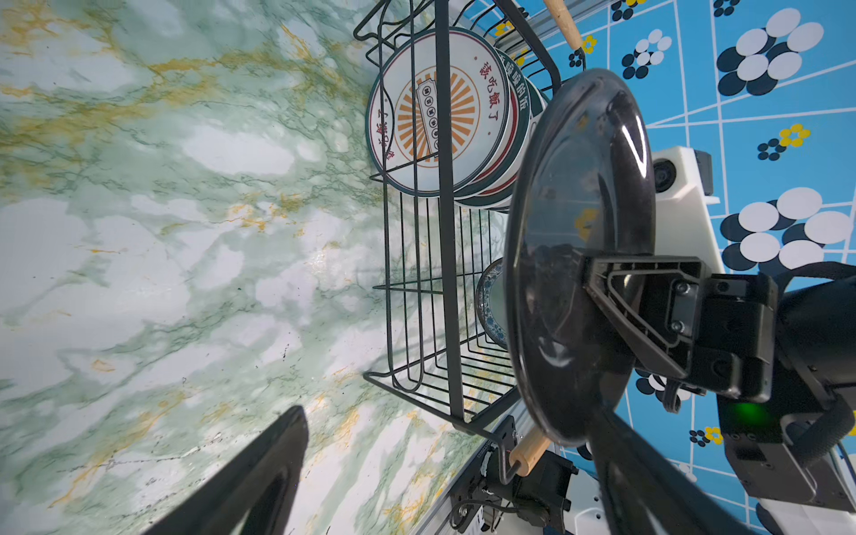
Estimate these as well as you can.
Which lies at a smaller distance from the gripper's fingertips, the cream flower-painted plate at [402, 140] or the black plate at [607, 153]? black plate
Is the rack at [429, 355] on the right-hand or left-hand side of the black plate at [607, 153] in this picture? left
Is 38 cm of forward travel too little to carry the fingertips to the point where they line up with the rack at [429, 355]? no
